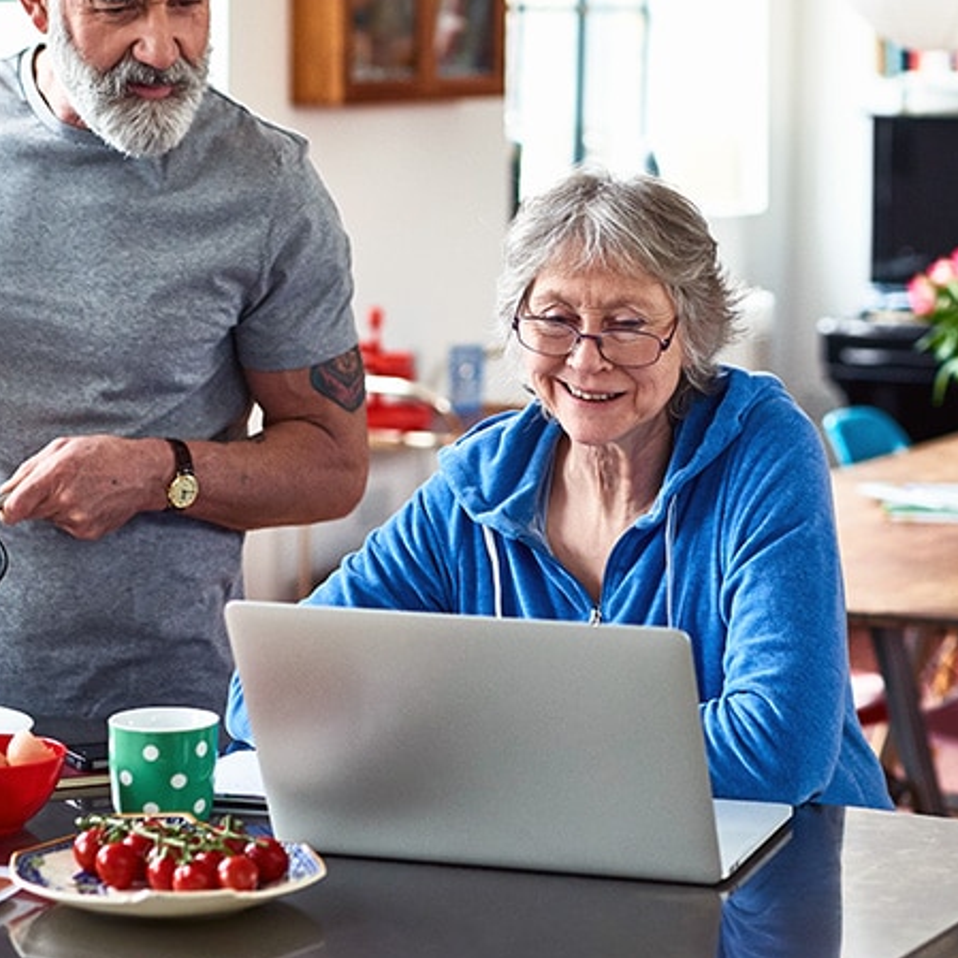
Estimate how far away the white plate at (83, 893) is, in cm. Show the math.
Endpoints: (8, 868), (325, 874)
True size ≈ 22.5 cm
Size in the image = √((325 − 8)² + (874 − 868)²) = 317 px
Focal length ≈ 2830 px
Depth = focal length × true size / size in the image = 2830 × 22.5 / 317 = 200.9 cm
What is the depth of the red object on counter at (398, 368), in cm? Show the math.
Endpoints: (381, 308), (393, 436)
True size ≈ 28.2 cm
Size in the image = √((393 − 381)² + (436 − 308)²) = 129 px
Depth = focal length × true size / size in the image = 2830 × 28.2 / 129 = 618.7 cm
